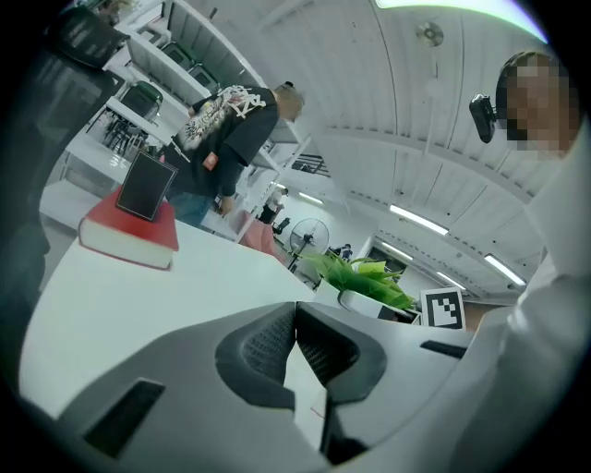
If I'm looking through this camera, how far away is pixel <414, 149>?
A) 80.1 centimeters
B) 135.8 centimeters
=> B) 135.8 centimeters
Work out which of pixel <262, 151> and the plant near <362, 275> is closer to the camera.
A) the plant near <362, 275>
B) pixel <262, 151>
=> A) the plant near <362, 275>
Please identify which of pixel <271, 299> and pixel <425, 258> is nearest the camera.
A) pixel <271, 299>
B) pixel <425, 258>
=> A) pixel <271, 299>
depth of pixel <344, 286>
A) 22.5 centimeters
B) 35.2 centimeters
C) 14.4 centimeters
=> A) 22.5 centimeters
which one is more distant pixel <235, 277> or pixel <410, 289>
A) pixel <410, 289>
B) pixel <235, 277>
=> A) pixel <410, 289>
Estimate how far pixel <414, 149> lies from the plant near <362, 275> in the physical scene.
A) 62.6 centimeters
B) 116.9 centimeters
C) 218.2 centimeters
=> C) 218.2 centimeters
